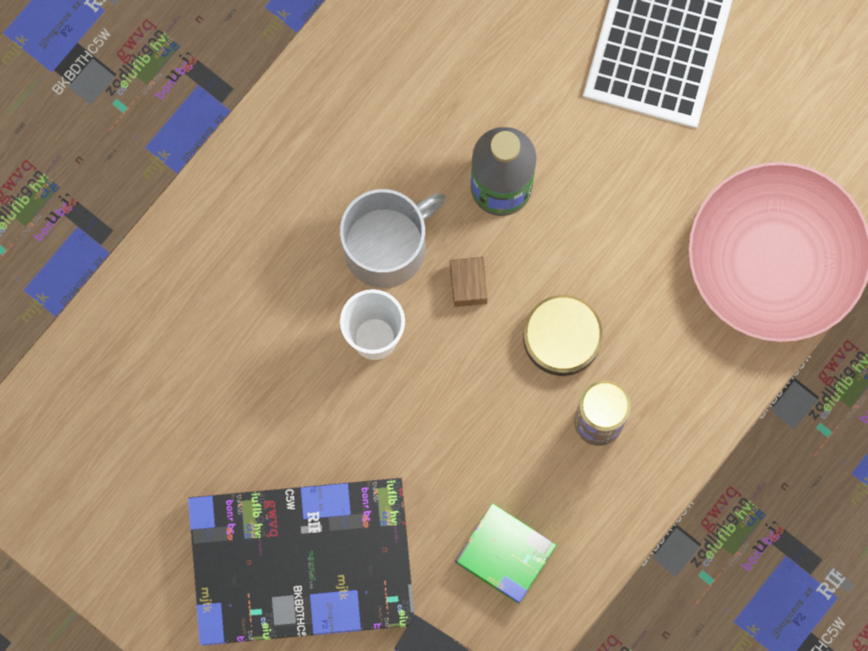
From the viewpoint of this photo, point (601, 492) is 3.05m away.
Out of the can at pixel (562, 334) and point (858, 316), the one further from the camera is point (858, 316).
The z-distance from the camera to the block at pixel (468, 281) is 3.06m.
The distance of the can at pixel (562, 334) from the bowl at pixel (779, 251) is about 0.26m.
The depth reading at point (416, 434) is 3.07m.
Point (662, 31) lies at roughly 3.12m from the camera.
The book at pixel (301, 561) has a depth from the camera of 3.01m.
